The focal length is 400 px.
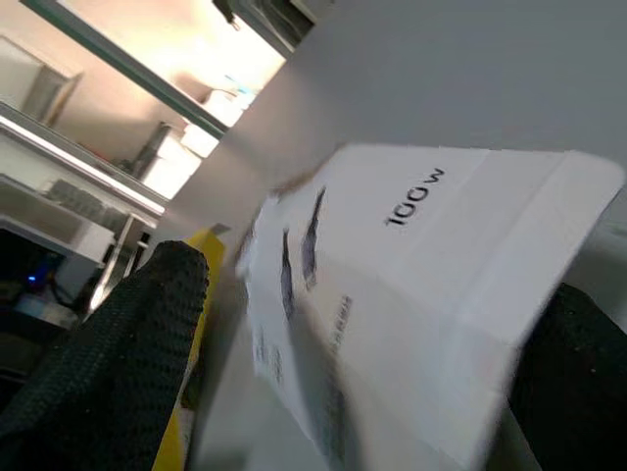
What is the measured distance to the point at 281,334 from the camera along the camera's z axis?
135mm

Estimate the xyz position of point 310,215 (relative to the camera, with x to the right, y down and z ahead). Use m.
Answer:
(0.000, -0.005, 0.137)

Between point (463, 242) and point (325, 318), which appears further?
point (325, 318)

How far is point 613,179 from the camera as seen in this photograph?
70 mm

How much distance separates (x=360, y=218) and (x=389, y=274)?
0.091ft

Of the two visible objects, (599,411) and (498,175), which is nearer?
(599,411)

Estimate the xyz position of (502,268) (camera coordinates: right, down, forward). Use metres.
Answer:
(0.034, 0.007, 0.071)

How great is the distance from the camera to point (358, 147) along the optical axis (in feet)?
0.491

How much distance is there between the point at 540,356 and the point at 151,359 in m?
0.068

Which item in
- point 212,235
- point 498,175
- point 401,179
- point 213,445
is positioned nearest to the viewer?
point 498,175

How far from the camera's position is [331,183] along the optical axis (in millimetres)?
141

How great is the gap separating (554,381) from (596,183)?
0.036m

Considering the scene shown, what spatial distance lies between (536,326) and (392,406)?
32 mm

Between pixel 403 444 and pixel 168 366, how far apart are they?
49 mm

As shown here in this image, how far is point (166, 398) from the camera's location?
2.92 inches

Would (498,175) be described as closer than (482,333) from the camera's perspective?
No

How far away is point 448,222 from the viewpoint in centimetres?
8.6

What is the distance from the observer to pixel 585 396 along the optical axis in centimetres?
6.3

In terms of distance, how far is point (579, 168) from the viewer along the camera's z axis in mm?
75

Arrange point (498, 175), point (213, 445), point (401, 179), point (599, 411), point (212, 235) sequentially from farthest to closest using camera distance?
point (212, 235) > point (213, 445) > point (401, 179) > point (498, 175) > point (599, 411)

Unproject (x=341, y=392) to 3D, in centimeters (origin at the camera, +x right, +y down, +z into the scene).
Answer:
(0.7, 3.9, 9.4)

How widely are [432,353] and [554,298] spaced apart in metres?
0.023

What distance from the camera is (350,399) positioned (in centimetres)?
9.5
